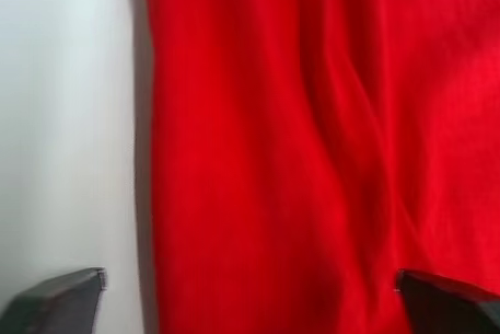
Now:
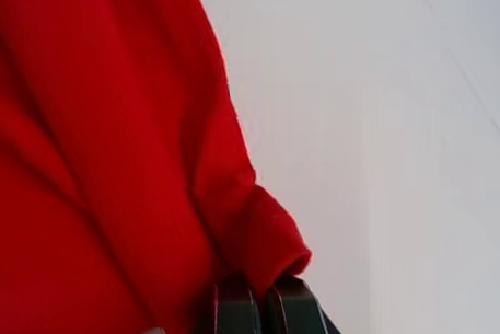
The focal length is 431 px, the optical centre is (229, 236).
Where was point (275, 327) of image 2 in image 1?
on the gripper
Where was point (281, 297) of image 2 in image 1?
on the gripper
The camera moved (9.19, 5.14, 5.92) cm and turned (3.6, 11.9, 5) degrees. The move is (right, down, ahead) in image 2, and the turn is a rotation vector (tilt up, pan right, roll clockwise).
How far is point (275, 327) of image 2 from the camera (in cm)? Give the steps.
Match in image 1: it moves with the camera, so can't triangulate
Depth by eye ≈ 7.0 cm
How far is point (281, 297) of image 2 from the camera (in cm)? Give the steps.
Match in image 1: it moves with the camera, so can't triangulate
Depth by eye ≈ 7.2 cm
